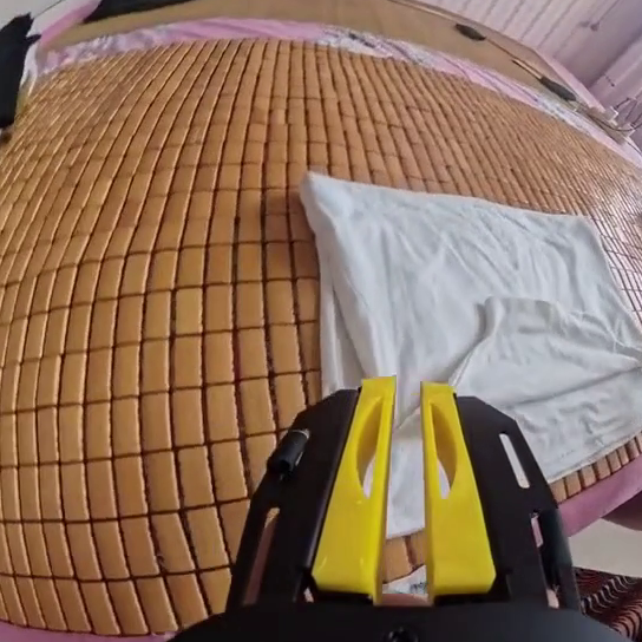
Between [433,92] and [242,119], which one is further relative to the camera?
[433,92]

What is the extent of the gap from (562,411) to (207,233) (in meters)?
0.403

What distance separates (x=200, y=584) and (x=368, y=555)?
0.207 m

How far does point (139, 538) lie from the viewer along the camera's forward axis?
193 millimetres

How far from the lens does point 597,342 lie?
0.330 meters

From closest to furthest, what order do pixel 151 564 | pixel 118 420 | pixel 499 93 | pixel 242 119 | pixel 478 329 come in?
pixel 151 564 < pixel 118 420 < pixel 478 329 < pixel 242 119 < pixel 499 93

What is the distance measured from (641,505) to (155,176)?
0.929 m

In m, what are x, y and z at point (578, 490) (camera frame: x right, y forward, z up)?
(0.257, 0.236, -0.169)

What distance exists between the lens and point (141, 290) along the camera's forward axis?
279 mm

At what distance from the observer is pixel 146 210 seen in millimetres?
327

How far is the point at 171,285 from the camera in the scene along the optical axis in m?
0.285

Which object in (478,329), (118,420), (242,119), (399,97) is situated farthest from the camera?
(399,97)

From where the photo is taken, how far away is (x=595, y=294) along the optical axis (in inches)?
14.57

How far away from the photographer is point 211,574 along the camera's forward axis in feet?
0.614

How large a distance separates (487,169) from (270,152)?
0.339m

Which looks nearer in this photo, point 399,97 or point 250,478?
point 250,478

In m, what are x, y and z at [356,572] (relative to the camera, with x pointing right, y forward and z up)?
(0.004, 0.054, -0.050)

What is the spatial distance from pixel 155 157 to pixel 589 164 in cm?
92.8

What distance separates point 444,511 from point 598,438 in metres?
0.351

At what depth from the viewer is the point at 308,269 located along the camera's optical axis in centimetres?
30.9

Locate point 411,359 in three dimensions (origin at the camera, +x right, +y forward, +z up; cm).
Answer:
(7.6, 27.3, -3.2)

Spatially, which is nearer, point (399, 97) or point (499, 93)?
point (399, 97)

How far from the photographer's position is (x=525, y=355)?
0.301m
